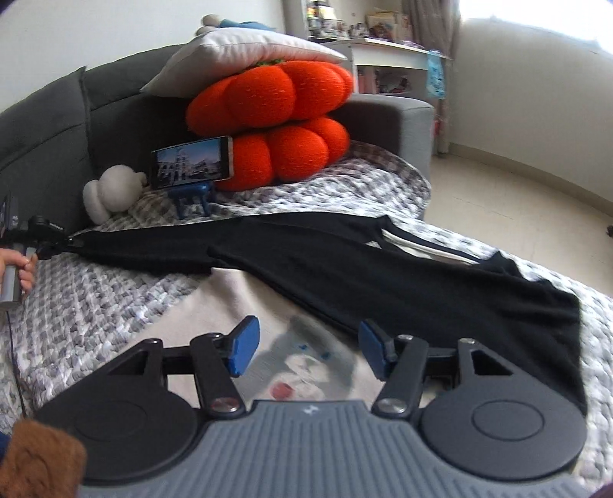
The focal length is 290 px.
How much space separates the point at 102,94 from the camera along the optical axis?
21.41 inches

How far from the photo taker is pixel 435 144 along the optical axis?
173.7 centimetres

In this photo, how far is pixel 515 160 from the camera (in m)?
1.475

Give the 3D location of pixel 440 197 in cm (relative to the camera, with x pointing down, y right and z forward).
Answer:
(-28.8, 67.1, 131.9)

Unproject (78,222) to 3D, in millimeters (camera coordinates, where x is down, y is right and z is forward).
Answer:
(-79, -575, 540)

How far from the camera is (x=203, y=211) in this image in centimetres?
48.1

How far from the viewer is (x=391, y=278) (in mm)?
263

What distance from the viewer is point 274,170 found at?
50.2 centimetres

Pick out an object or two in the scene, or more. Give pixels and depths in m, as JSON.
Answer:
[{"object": "black garment", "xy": [345, 276], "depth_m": 0.268}, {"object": "checked sofa blanket", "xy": [96, 307], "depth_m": 0.310}]

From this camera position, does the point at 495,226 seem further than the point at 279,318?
Yes

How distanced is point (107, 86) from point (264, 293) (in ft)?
2.571

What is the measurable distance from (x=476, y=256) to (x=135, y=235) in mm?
522

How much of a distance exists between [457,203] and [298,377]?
1.331 metres

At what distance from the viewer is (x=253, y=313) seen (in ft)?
0.832

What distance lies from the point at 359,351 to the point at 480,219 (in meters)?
1.196

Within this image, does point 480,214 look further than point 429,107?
Yes

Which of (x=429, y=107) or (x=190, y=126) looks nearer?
(x=190, y=126)

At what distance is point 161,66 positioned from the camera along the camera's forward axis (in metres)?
0.636
